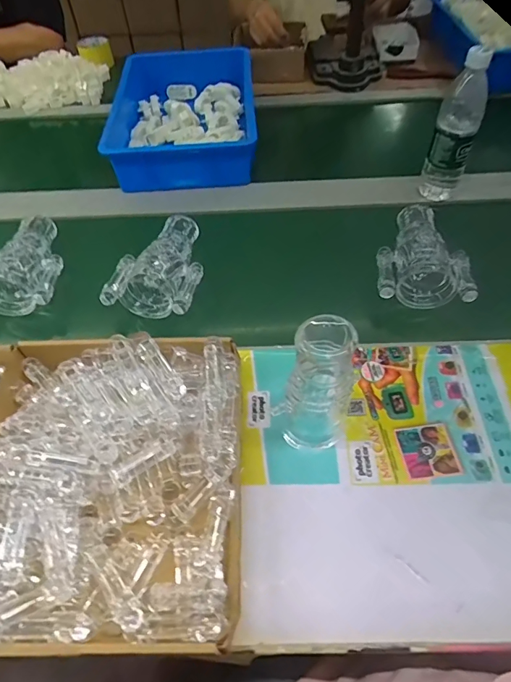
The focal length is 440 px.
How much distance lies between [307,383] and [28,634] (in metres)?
0.326

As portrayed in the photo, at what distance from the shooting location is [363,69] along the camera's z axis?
3.339 ft

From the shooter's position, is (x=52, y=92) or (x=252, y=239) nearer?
(x=252, y=239)

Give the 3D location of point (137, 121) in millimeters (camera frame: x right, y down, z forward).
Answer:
(-252, -466, 943)

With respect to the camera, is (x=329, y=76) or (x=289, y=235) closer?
(x=289, y=235)

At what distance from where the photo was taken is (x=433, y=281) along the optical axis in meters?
0.627

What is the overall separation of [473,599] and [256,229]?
2.385 ft

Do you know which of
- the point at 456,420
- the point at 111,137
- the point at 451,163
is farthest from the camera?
the point at 111,137

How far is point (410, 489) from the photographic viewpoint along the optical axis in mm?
482

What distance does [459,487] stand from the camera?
0.480 meters

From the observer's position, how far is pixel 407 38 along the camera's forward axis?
1071 mm

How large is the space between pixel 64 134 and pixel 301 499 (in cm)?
131.6

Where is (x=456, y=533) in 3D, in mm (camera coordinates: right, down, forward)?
(207, 198, 457)

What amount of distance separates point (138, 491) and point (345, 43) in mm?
1088

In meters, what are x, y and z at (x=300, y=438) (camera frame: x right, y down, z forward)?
(0.052, 0.112, 0.508)

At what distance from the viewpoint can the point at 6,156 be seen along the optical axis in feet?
4.329

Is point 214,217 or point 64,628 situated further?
point 214,217

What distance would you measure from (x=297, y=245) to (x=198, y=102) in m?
0.414

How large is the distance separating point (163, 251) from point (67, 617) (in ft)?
1.501

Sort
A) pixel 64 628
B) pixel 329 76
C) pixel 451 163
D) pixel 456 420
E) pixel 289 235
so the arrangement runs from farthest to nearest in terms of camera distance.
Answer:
pixel 329 76 → pixel 289 235 → pixel 451 163 → pixel 456 420 → pixel 64 628

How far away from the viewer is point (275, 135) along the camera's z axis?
1.569 meters

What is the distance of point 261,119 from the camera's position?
5.276 feet

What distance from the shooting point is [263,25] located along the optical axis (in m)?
1.084
